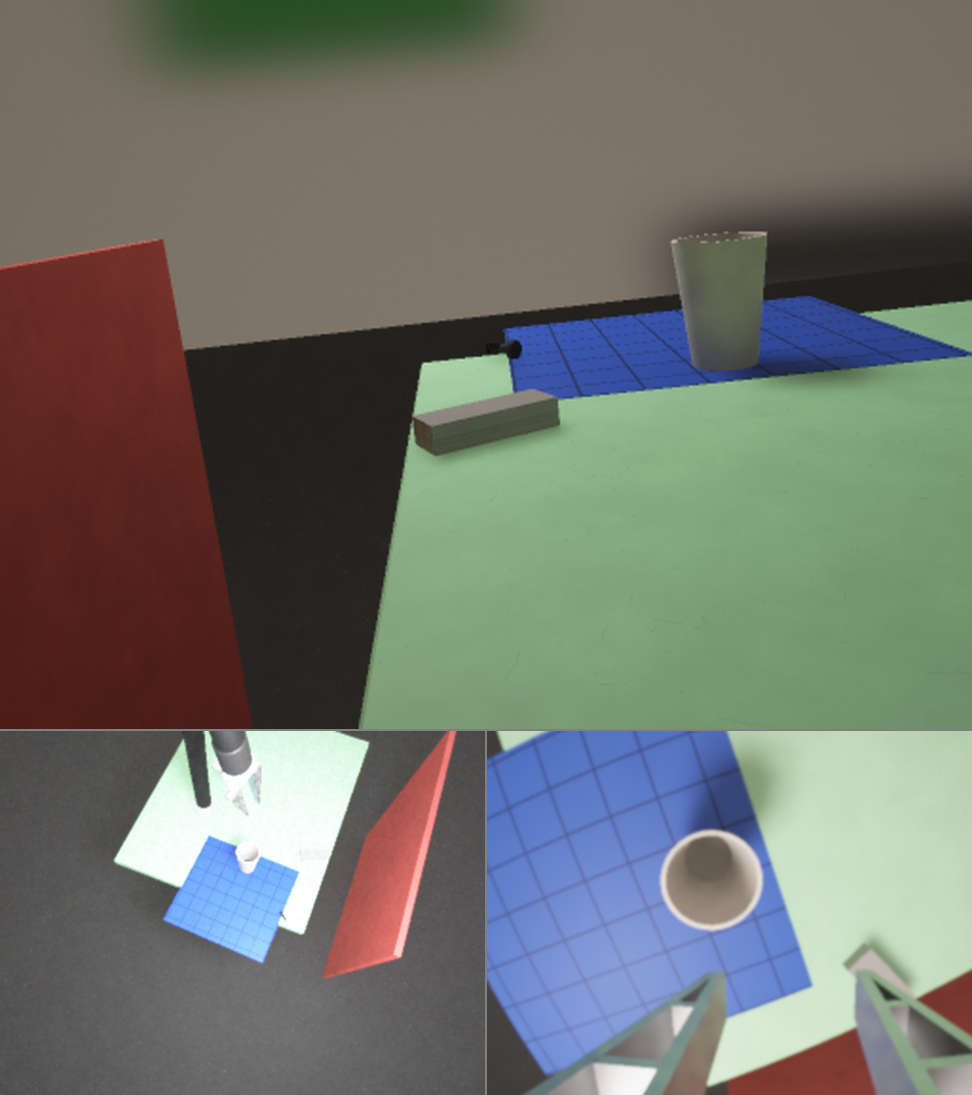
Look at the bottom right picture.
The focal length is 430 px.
What's the distance from my viewpoint to the block at (871, 961)? (in centimetres) Digits only. 45.9
need distance the cup at (712, 880) to the spot at pixel (850, 1011)
(in centimetres) Digits only. 23.6
How far into the scene is the cup at (712, 880), counting from the camera? (in centimetres) Digits only. 43.4
